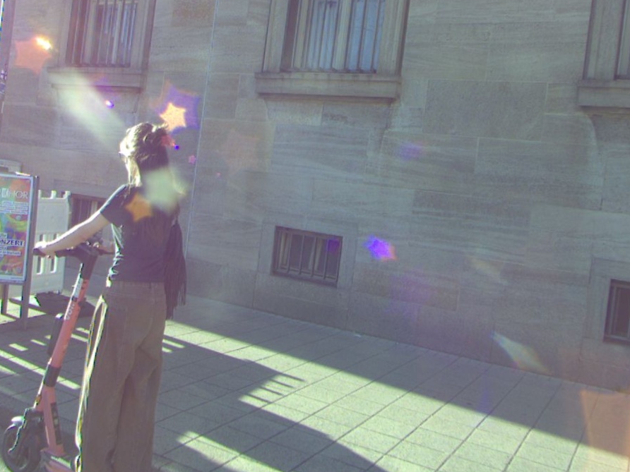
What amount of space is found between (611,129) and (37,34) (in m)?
7.45

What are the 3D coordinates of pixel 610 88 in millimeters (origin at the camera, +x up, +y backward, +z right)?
(1239, -6279, 2535)

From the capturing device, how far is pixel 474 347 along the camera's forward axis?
6834mm

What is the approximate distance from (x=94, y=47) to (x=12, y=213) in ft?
13.7

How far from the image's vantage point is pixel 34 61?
9462 millimetres

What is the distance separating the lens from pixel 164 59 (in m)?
8.47

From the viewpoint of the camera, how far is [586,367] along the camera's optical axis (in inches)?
254

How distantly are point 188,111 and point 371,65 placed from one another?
2.37 m

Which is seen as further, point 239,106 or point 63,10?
point 63,10

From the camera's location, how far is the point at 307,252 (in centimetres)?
790

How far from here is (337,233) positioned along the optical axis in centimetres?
746

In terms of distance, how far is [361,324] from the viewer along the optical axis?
732 cm

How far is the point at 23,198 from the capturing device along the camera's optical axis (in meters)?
5.58

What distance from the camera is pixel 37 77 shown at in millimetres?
9450

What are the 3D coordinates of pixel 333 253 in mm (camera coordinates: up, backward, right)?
(-185, -7763, 177)

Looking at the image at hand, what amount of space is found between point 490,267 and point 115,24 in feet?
18.7

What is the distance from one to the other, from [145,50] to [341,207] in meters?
3.32

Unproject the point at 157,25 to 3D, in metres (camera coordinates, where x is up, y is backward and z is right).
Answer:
(2.57, -8.53, -2.00)

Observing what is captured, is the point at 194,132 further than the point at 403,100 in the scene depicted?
Yes

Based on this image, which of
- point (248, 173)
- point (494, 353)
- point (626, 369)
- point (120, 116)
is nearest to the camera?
point (626, 369)

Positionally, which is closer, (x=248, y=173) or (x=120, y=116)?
(x=248, y=173)

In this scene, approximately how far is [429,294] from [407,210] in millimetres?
829

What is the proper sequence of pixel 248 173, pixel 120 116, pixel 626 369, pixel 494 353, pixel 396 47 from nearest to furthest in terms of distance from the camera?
pixel 626 369 < pixel 494 353 < pixel 396 47 < pixel 248 173 < pixel 120 116
